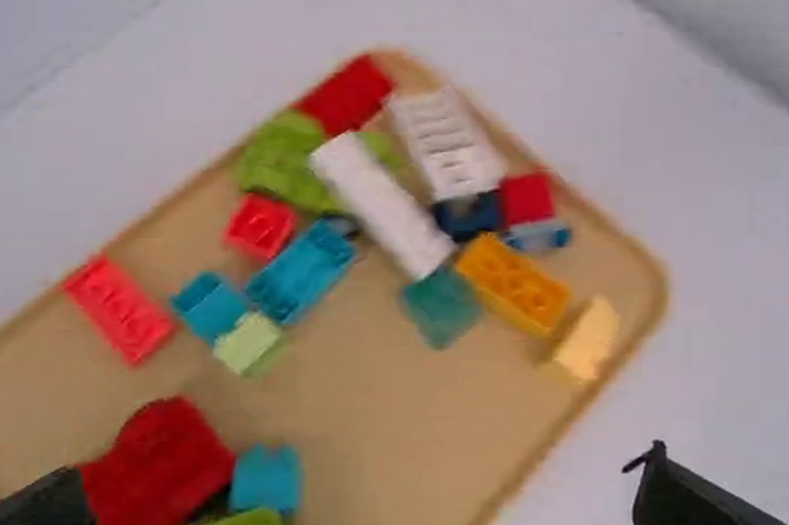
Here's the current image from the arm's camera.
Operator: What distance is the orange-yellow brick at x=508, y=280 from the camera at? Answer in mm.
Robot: 325 millimeters
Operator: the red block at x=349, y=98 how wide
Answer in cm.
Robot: 3.9 centimeters
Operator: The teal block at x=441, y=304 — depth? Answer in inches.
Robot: 13.0 inches
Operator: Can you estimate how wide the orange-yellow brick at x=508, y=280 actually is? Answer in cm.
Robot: 3.6 centimeters
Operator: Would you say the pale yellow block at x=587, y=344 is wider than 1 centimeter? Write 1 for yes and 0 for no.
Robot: 1
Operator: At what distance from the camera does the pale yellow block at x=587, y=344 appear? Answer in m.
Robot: 0.305 meters
